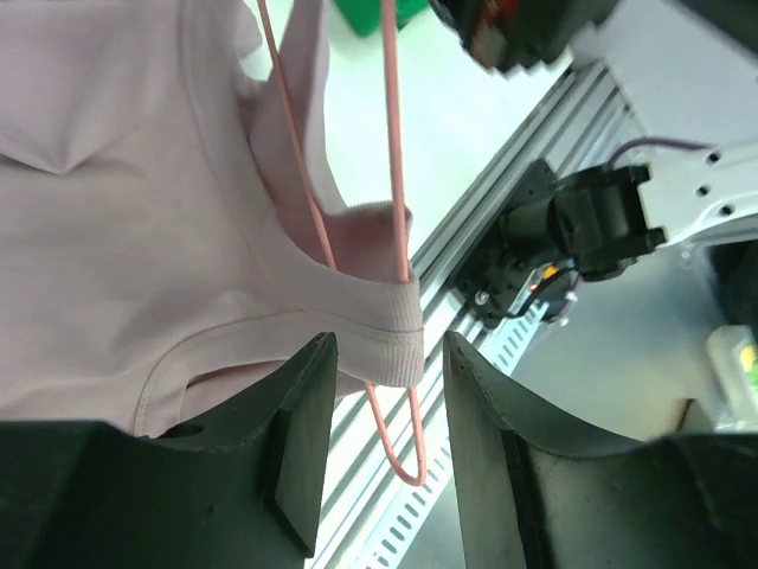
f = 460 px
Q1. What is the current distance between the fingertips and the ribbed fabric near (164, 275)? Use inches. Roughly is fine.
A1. 8 in.

